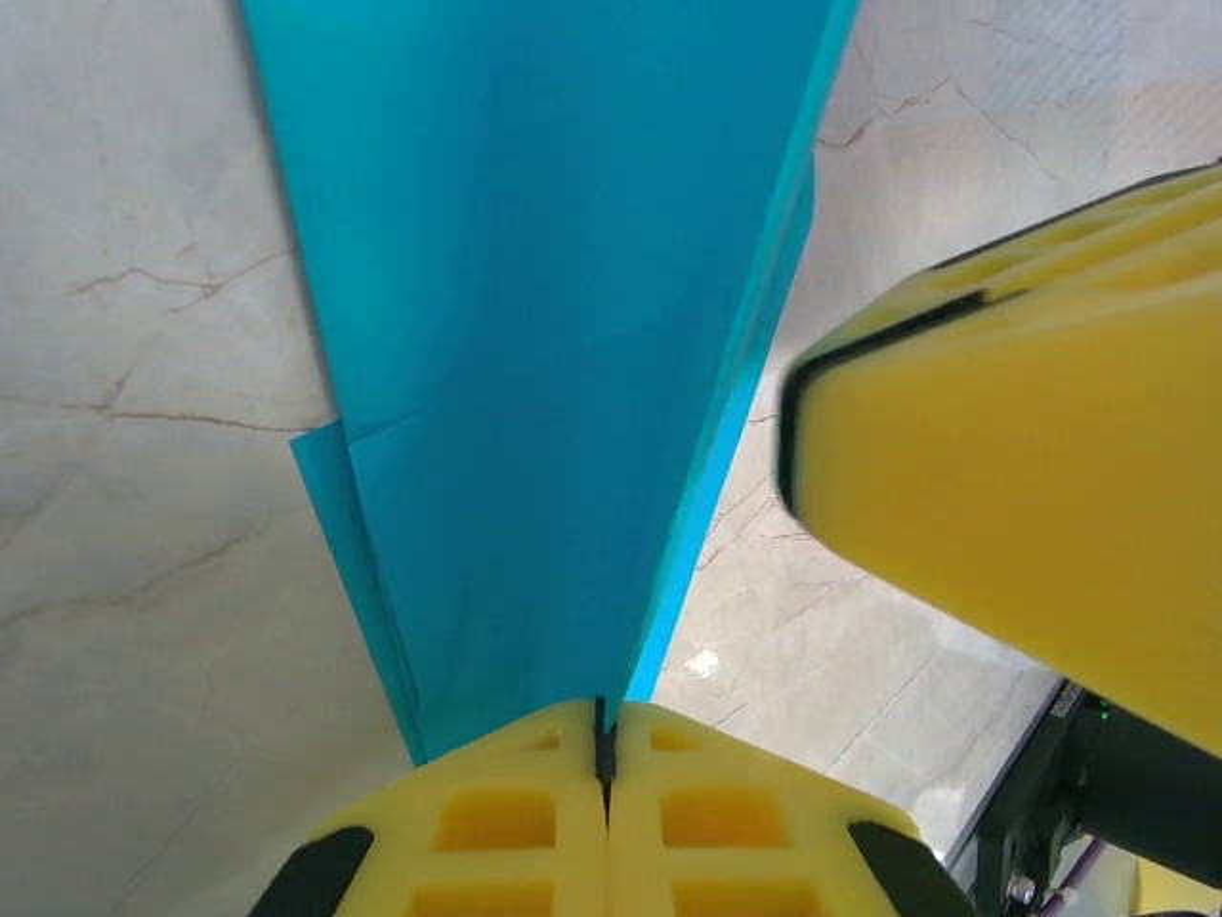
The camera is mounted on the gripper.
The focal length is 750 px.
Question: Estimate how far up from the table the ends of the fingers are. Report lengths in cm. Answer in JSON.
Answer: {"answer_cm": 1.8}

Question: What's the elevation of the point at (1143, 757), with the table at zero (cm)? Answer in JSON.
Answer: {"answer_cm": 3.7}

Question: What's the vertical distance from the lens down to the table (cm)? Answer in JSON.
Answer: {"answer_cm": 7.7}

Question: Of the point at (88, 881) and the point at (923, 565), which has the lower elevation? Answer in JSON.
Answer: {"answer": "point at (88, 881)"}

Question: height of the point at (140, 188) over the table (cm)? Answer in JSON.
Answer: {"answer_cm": 0.0}

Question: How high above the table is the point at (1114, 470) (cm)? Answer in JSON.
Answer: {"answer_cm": 6.6}

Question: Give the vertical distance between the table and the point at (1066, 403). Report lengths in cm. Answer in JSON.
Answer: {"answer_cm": 6.3}

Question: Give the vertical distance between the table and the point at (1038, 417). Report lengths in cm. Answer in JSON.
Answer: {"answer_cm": 6.1}

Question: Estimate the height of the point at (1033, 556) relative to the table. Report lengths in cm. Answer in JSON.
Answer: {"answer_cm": 6.2}

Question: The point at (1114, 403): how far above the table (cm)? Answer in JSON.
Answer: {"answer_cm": 6.6}

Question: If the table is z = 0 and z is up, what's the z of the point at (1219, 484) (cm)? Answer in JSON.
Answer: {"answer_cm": 7.2}

